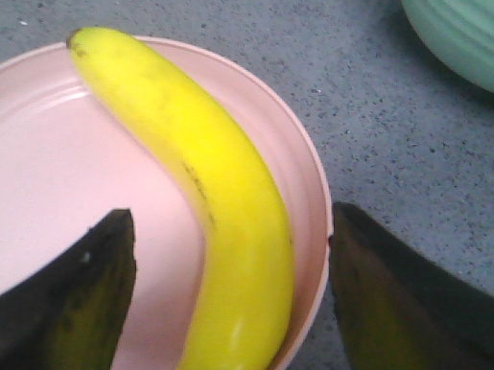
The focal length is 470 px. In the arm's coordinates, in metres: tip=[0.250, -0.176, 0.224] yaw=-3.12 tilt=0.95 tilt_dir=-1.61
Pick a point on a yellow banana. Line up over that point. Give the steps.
Yellow banana: at (244, 302)
Spot straight below the gripper: (207, 318)
Offset right in the image: about 0.012 m
Offset up in the image: about 0.004 m
Image right, in the arm's axes = (cos(yaw), sin(yaw)) = (cos(-3.12), sin(-3.12)) = (-1.000, -0.022)
Image up, in the arm's axes = (-sin(yaw), cos(yaw)) = (0.022, -1.000)
Move = offset right * image right + offset up * image up = 0.012 * (-1.000, -0.022) + 0.004 * (0.022, -1.000) = (-0.012, -0.004) m
New position = tip + move = (0.250, -0.176) + (-0.012, -0.004) = (0.238, -0.180) m
Length of the move = sqrt((-0.012)^2 + (-0.004)^2) = 0.013 m
Lined up already (within 0.02 m)? 0.013 < 0.02, so yes
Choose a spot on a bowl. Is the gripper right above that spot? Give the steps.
Bowl: at (29, 161)
Spot straight below the gripper: (207, 318)
Offset right in the image: about -0.088 m
Offset up in the image: about 0.079 m
Image right, in the arm's axes = (cos(yaw), sin(yaw)) = (cos(-3.12), sin(-3.12)) = (-1.000, -0.022)
Image up, in the arm's axes = (-sin(yaw), cos(yaw)) = (0.022, -1.000)
Move = offset right * image right + offset up * image up = -0.088 * (-1.000, -0.022) + 0.079 * (0.022, -1.000) = (0.090, -0.077) m
New position = tip + move = (0.250, -0.176) + (0.090, -0.077) = (0.340, -0.253) m
Length of the move = sqrt(0.090^2 + (-0.077)^2) = 0.118 m
Lined up (within 0.02 m)? 0.118 >= 0.02, so no
